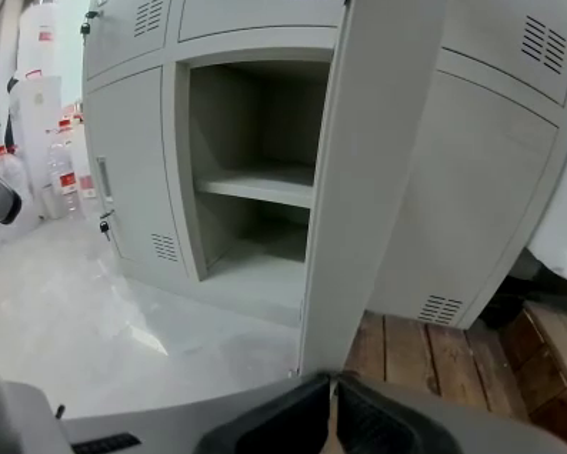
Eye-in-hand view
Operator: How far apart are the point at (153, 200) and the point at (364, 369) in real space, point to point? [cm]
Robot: Estimated: 48.5 cm.
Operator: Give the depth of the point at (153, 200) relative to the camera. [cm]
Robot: About 42.6 cm from the camera.
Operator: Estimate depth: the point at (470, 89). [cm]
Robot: The point at (470, 89) sits about 18.3 cm away.
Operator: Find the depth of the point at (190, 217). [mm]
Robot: Somewhere near 424 mm.
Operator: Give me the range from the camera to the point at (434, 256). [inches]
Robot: Roughly 10.7 in.
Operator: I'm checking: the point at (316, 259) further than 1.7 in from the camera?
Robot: Yes
